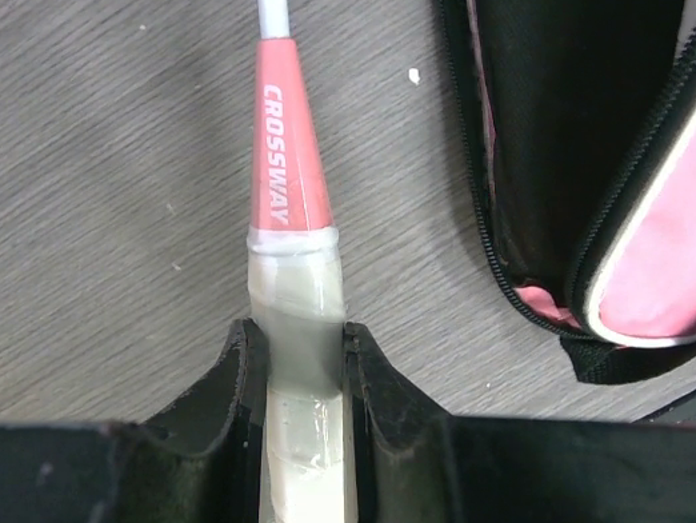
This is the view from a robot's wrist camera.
quick q: the pink cone at [286, 164] under 300 mm from the cam? Answer yes or no. Yes
What's the 3D distance the pink cone at [286, 164] to the spot at pixel [150, 167] (mm)? Just the number. 85
Could you tell me how far apart the spot at pixel [144, 216] and the spot at pixel [222, 460] really are (mm)? Just the number. 144
From the camera's viewpoint, is the spot at pixel [222, 460] closer in than the spot at pixel [150, 167]? Answer yes or no. Yes
What is the Euclidean distance between the spot at pixel [490, 272] and the spot at pixel [490, 242] (mm)? Just the number. 21
closer to camera: the spot at pixel [338, 60] or the spot at pixel [490, 272]? spot at pixel [338, 60]
For this image, determine the depth of the spot at pixel [490, 242]. In mm, please. Just the number. 203
